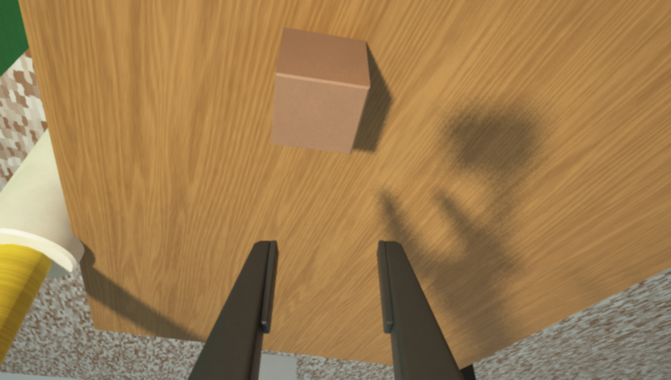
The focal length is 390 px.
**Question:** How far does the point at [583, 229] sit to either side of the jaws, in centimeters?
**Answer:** Right: 24.3 centimeters

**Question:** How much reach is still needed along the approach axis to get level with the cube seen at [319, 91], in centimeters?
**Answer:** 9.4 centimeters

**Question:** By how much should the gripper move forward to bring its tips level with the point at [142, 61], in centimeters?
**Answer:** 14.3 centimeters

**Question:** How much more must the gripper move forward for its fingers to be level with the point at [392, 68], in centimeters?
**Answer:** 14.3 centimeters

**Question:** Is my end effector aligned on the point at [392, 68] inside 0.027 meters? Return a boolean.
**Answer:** False

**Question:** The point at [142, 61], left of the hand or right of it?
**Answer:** Left

